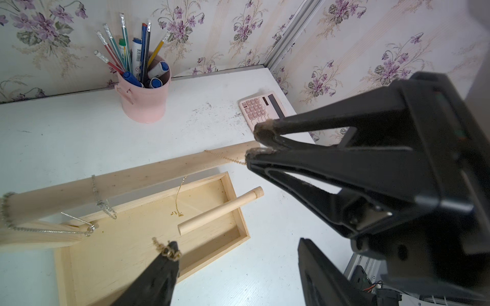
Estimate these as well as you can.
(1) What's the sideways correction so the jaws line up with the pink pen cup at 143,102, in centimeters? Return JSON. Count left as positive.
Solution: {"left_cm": 19.4}
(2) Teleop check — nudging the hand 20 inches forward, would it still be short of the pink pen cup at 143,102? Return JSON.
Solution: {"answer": false}
